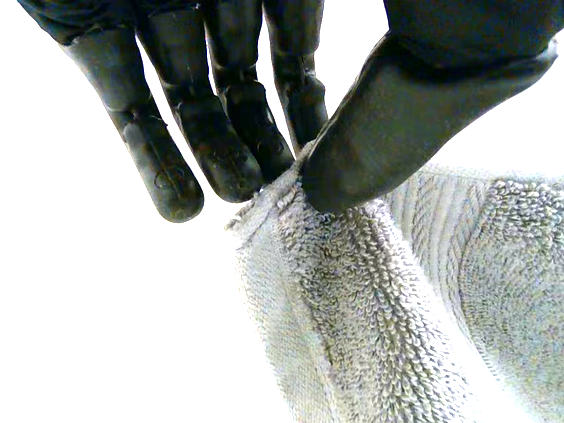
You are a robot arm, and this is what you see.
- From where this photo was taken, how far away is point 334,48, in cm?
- 64.9 cm
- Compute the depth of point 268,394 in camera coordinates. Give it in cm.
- 52.6 cm
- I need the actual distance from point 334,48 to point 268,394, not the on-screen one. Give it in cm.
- 61.4 cm
